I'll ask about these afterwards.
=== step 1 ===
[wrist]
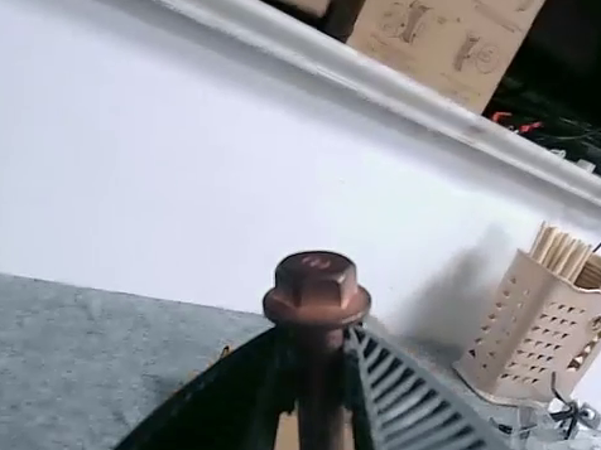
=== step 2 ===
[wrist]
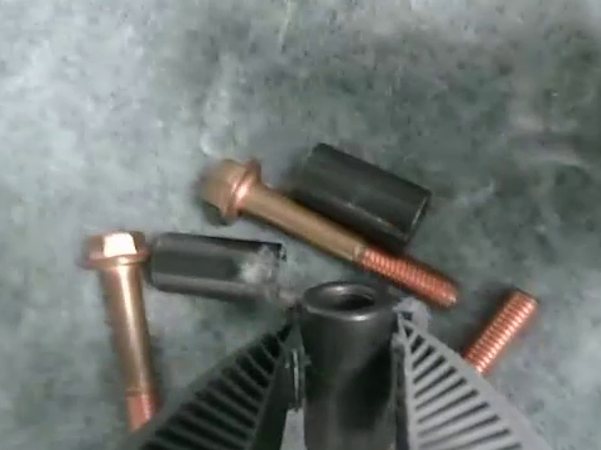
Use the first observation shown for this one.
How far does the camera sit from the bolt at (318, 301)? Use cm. around 11.5cm
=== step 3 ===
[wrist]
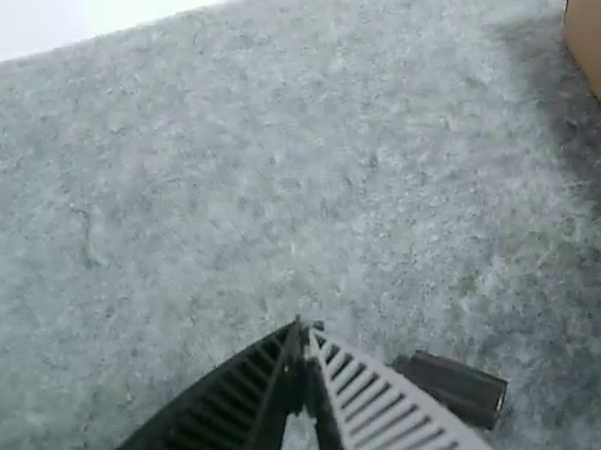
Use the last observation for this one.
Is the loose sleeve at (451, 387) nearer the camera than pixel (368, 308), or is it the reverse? the loose sleeve at (451, 387)
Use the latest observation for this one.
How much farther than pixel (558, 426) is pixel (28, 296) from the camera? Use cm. around 8.9cm
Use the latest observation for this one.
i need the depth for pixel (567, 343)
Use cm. around 19.9cm
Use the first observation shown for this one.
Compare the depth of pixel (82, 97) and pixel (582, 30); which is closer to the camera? pixel (82, 97)
